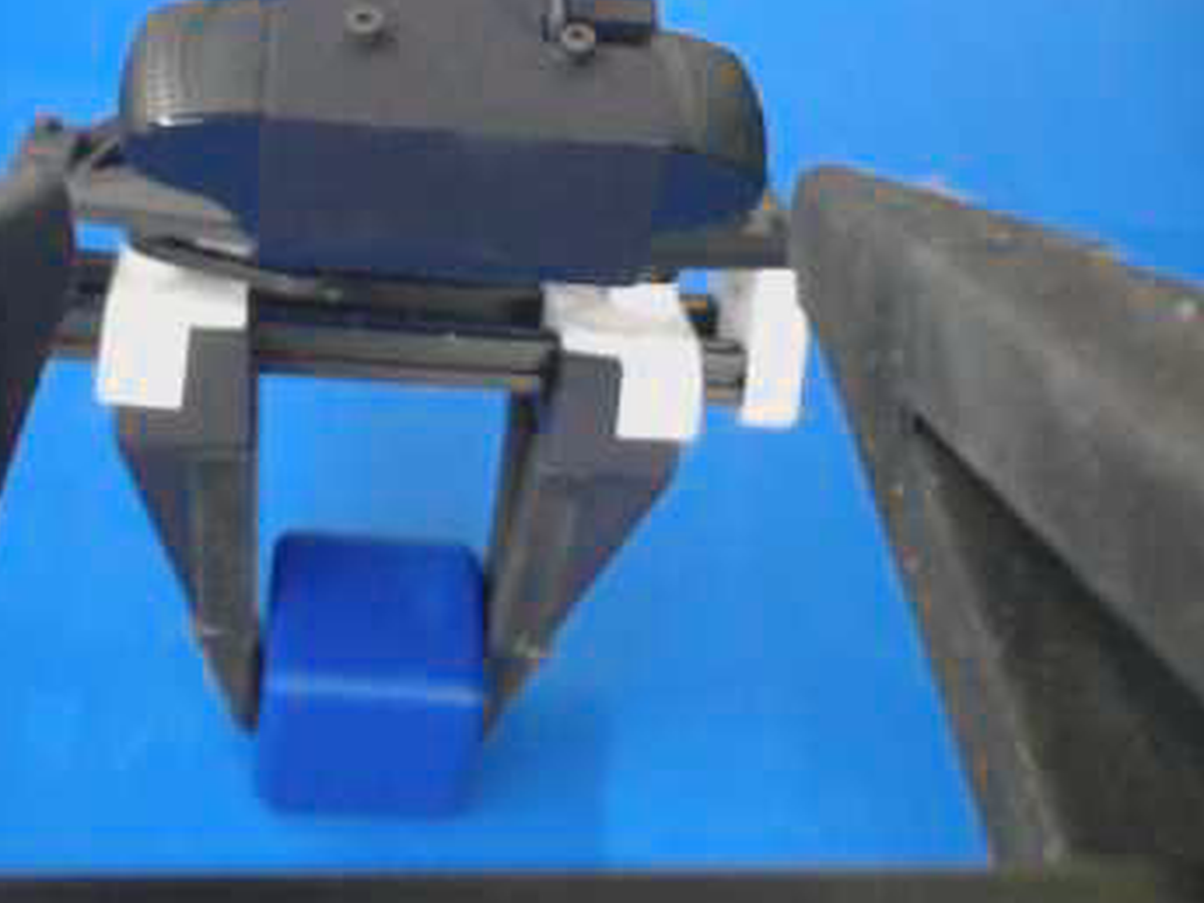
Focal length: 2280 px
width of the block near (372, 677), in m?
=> I'd put it at 0.042 m.
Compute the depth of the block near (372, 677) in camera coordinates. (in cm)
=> Somewhere near 41.0 cm.
